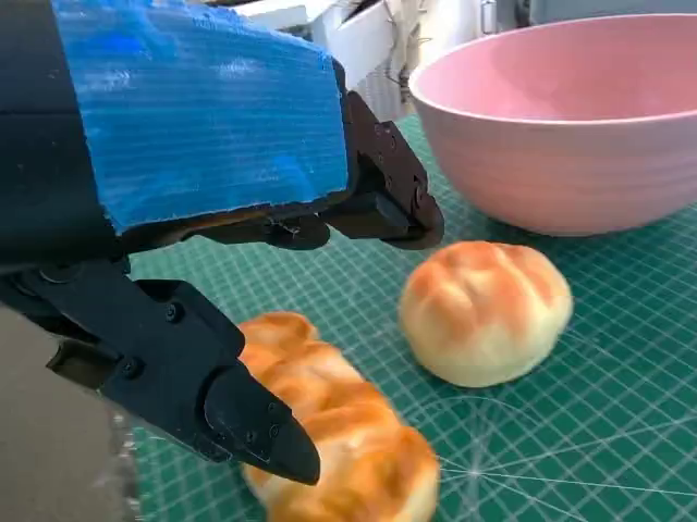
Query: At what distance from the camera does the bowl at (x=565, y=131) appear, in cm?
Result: 18.2 centimeters
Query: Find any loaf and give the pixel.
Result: (x=332, y=430)
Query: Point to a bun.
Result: (x=485, y=312)
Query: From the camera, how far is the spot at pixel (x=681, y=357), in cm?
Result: 19.1 centimeters
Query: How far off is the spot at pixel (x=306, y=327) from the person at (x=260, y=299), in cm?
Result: Not in this picture
